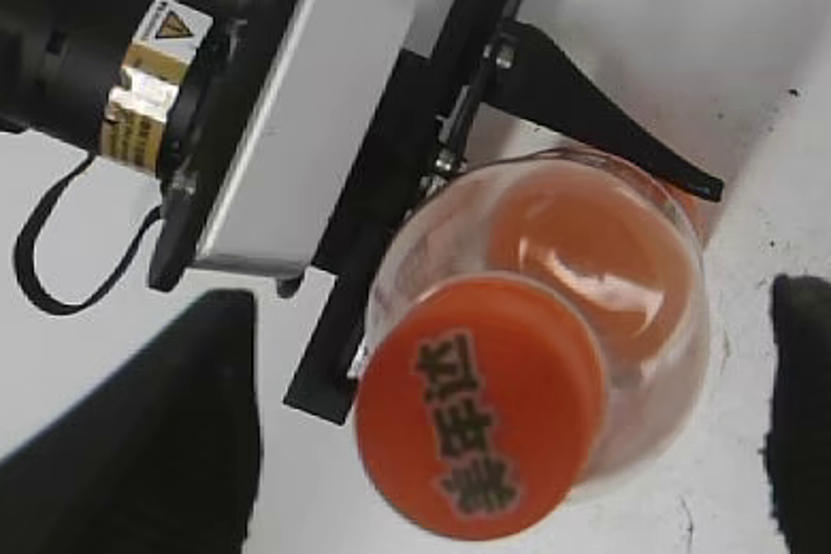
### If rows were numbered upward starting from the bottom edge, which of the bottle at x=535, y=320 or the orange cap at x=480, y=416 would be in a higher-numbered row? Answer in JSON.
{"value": "the bottle"}

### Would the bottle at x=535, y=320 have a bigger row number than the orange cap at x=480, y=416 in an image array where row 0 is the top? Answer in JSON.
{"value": "no"}

